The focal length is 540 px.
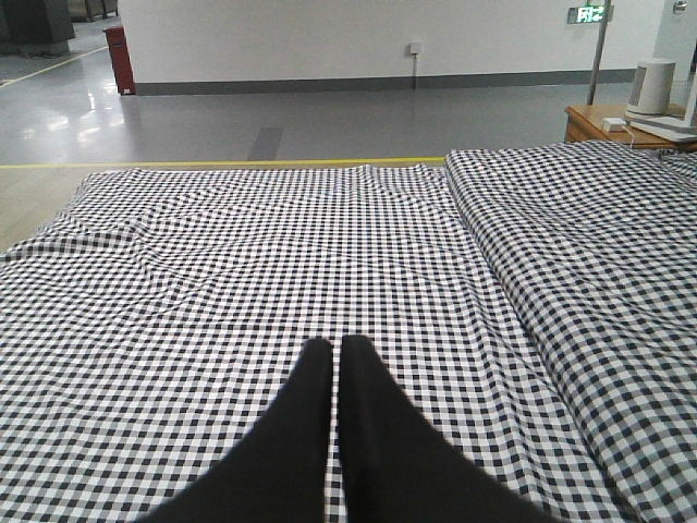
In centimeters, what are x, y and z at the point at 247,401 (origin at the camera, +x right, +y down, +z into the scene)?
(-11.9, 22.2, 73.5)

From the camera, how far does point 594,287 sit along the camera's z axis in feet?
2.69

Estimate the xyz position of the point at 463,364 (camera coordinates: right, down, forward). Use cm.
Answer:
(18.6, 18.4, 78.5)

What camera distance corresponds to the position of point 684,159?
4.559 feet

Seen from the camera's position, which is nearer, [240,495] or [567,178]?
[240,495]

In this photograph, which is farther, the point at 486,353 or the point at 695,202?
the point at 695,202

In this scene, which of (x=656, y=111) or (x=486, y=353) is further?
(x=656, y=111)

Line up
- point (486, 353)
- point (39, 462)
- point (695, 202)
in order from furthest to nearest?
point (695, 202)
point (486, 353)
point (39, 462)

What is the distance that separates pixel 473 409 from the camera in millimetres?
710

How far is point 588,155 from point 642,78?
0.74 metres

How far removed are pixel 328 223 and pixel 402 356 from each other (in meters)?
0.48

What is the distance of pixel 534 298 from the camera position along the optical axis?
32.95 inches

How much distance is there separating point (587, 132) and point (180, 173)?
53.71 inches

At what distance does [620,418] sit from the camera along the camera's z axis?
1.984 feet

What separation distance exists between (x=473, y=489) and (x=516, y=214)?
107.9 centimetres

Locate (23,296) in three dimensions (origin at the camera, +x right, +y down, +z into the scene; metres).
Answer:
(-0.571, 0.107, 0.994)

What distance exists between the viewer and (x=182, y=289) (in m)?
1.00

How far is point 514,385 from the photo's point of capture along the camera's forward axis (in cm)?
73.9

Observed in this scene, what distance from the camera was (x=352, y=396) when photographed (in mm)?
92

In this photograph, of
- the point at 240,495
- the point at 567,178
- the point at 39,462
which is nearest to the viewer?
the point at 240,495

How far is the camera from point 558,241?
3.132 feet

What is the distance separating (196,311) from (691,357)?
0.72 metres

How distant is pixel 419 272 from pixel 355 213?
300mm
